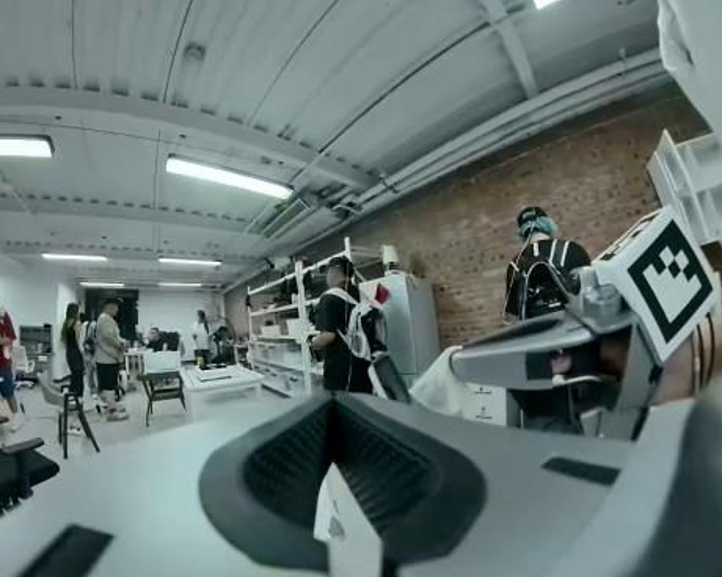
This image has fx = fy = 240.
depth excess of the surface at column 132, row 210 over the surface at column 341, row 127: 0.30 m
depth excess of the surface at column 240, row 361 over the surface at column 477, row 306: 2.66 m
depth excess of the surface at column 388, row 199 over the surface at column 432, row 345: 0.63 m
distance camera to the surface at column 277, row 283: 3.38 m
d(the surface at column 388, row 199, the surface at column 277, row 283): 1.98 m
range the surface at column 477, row 306 to the surface at column 432, row 345: 0.55 m
